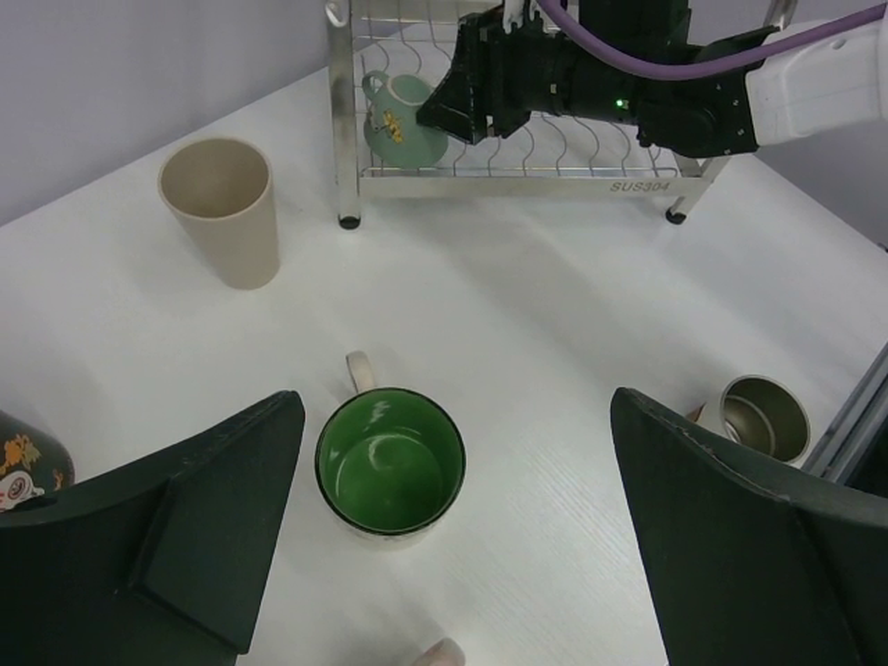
Which way should I push the beige tumbler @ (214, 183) to get it farther from the glossy green-lined mug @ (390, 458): left or right, from the camera's view? Left.
If motion from the glossy green-lined mug's position to the beige tumbler's position continued one more equal step, would it end up to the left or right of the beige tumbler? Left.
In image coordinates where y increases downward, which object has the bigger y value: the glossy green-lined mug or the beige tumbler? The glossy green-lined mug.
